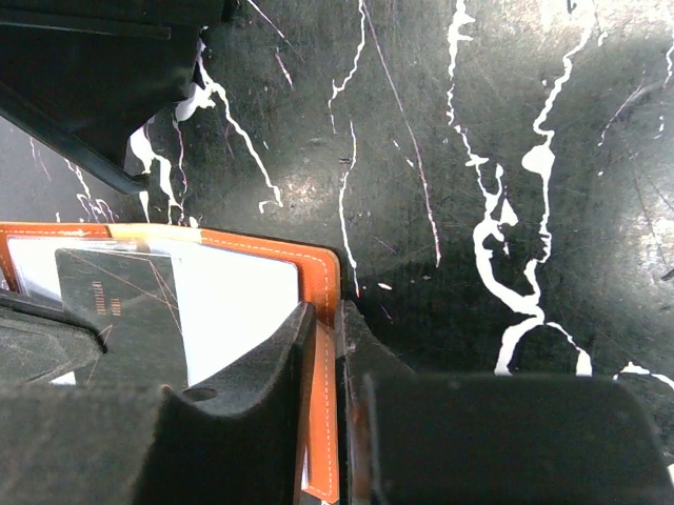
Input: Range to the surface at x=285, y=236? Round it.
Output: 0.15 m.
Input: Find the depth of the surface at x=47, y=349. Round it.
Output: 0.18 m.
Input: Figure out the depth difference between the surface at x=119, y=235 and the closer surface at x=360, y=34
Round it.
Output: 0.07 m.
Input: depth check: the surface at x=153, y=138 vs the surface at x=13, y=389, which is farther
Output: The surface at x=153, y=138.
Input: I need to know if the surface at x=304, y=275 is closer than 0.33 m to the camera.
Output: Yes.
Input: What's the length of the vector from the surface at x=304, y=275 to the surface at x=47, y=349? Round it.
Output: 0.11 m.
